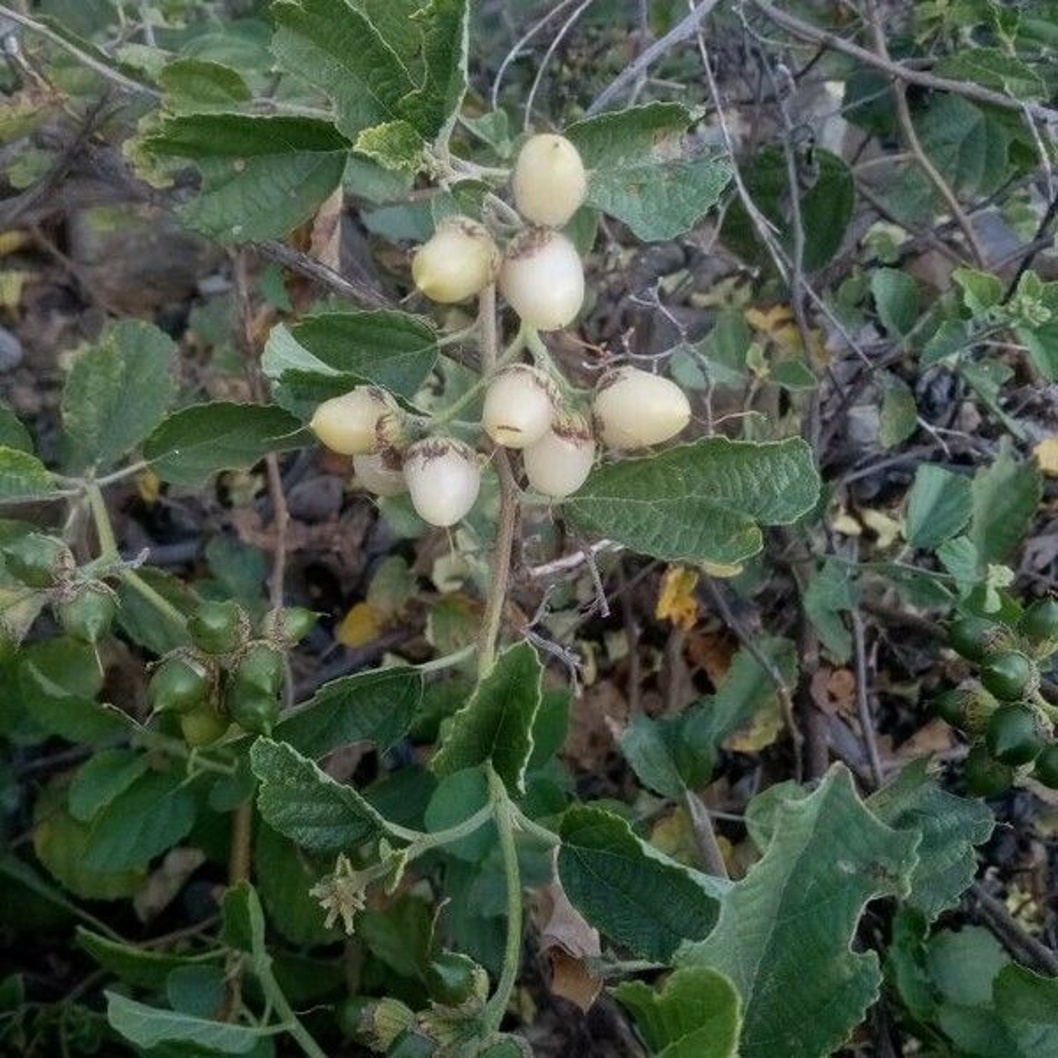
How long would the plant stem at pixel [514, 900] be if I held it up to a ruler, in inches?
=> I'd put the plant stem at pixel [514, 900] at 1.5 in.
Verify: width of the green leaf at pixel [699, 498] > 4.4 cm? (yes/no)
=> No.
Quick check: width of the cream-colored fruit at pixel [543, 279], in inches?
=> About 0.5 in, judging by the image.
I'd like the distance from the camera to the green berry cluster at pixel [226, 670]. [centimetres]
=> The green berry cluster at pixel [226, 670] sits about 34.8 cm away.
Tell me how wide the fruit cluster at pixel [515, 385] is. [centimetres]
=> Around 5.7 cm, I'd say.
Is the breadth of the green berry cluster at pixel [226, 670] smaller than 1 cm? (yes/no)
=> No.
